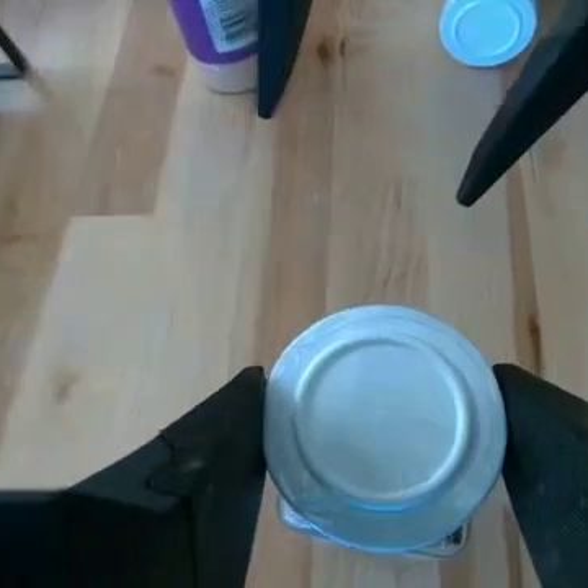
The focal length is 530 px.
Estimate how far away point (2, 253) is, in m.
0.26
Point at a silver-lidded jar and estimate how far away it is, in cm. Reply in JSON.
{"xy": [386, 432], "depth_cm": 9.5}
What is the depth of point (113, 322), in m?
0.23
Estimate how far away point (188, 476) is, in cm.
6.2
